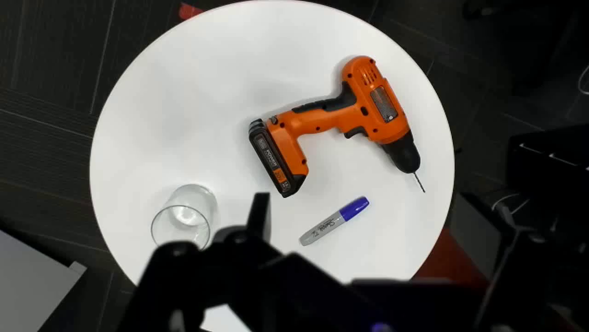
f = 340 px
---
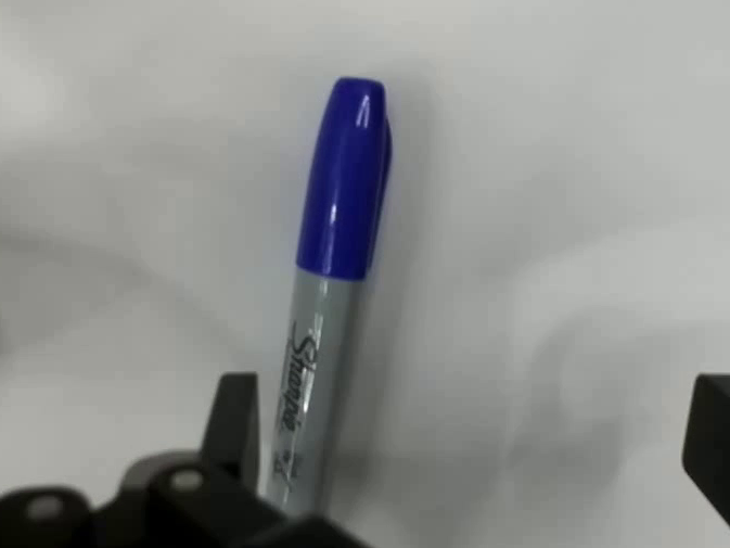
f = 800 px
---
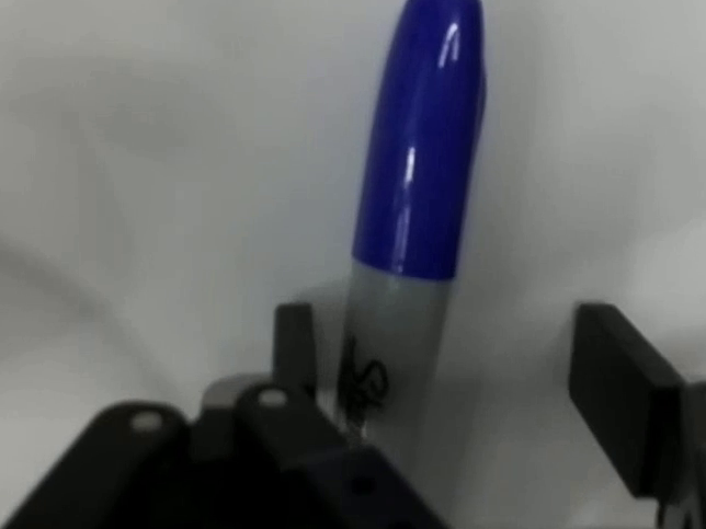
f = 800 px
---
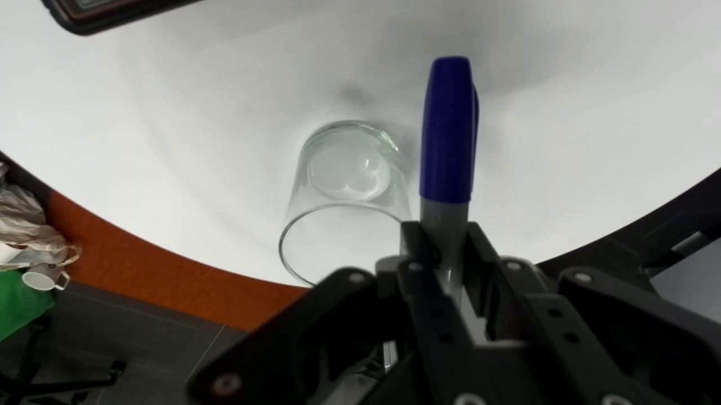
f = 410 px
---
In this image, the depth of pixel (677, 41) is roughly 24.9 cm.
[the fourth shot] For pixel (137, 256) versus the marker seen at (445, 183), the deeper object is pixel (137, 256).
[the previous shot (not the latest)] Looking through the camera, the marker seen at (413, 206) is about 13.8 cm away.
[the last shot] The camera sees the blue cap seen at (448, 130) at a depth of 13.4 cm.
